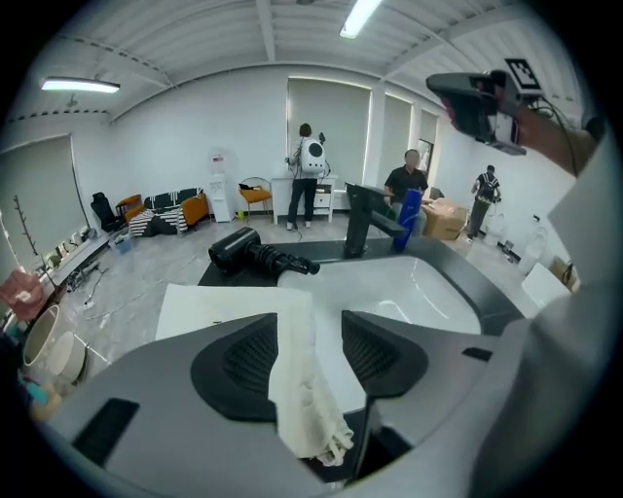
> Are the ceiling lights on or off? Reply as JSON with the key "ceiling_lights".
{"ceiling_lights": "on"}
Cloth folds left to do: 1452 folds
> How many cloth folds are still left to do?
1452 folds
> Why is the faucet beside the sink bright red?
The faucet isn't red; it is black.
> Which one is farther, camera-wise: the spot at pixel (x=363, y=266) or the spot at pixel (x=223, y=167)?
The spot at pixel (x=223, y=167)
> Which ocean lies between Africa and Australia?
The Indian Ocean lies between Africa and Australia.
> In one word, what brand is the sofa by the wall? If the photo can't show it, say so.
Unknown
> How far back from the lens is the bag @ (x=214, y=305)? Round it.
0.22m
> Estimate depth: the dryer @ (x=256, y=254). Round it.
0.32m
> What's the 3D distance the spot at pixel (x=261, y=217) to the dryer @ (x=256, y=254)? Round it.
2.55m
